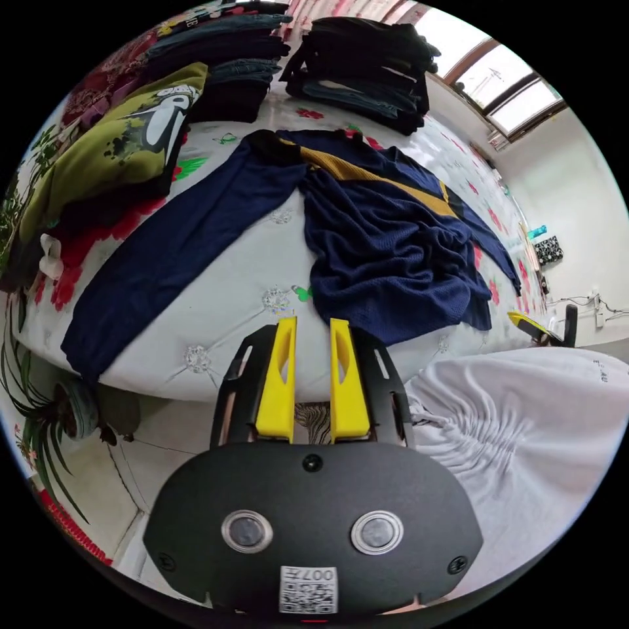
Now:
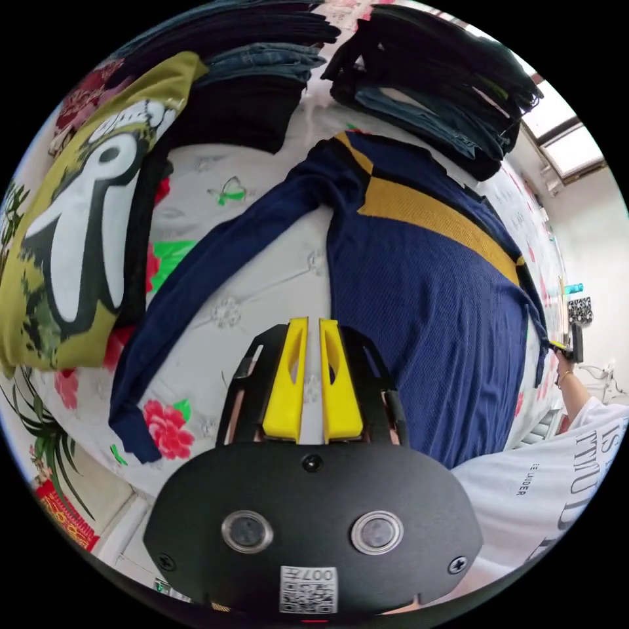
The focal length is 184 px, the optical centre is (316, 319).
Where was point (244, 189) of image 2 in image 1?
[234, 137]
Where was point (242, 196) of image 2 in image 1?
[233, 140]
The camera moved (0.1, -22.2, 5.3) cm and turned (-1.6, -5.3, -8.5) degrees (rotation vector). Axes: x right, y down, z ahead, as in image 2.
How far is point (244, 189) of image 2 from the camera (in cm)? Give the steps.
Match in image 1: (234, 137)
Lens distortion: too large to triangulate
Depth: about 17.2 cm
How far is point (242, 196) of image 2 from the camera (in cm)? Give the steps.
Match in image 1: (233, 140)
Lens distortion: too large to triangulate
Depth: about 17.1 cm
